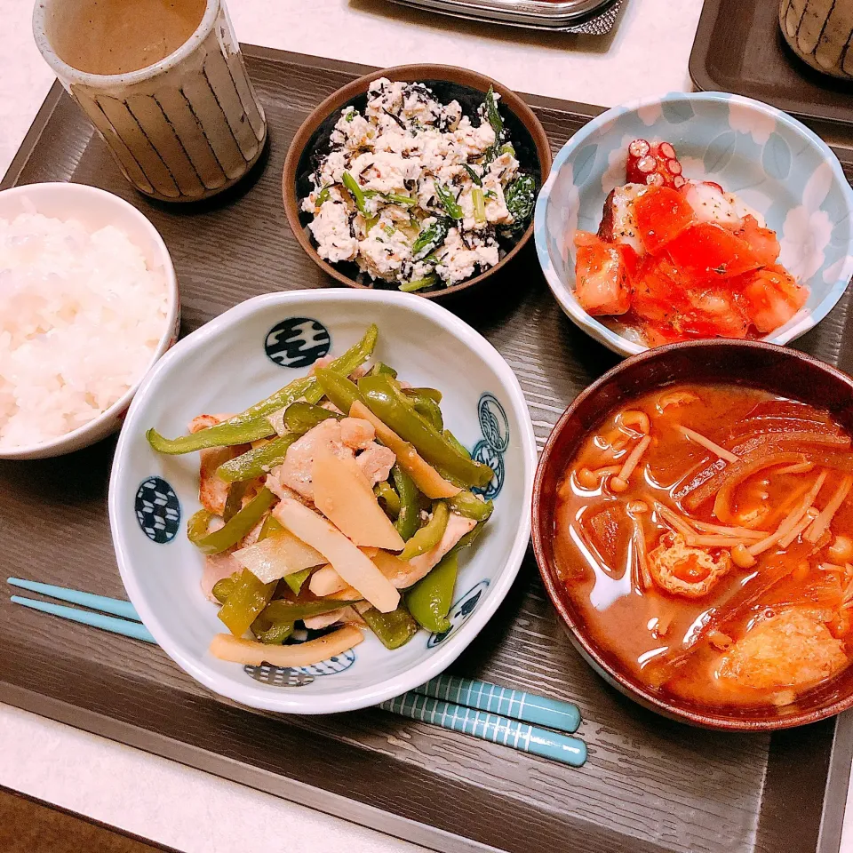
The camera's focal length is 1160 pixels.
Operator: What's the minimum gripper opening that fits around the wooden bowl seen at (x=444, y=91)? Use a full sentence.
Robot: Measured across, the wooden bowl seen at (x=444, y=91) comes to 10.9 cm.
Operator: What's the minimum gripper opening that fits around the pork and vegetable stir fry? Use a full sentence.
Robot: Measured across, the pork and vegetable stir fry comes to 11.1 cm.
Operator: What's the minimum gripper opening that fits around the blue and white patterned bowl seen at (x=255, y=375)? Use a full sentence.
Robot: Measured across, the blue and white patterned bowl seen at (x=255, y=375) comes to 15.5 cm.
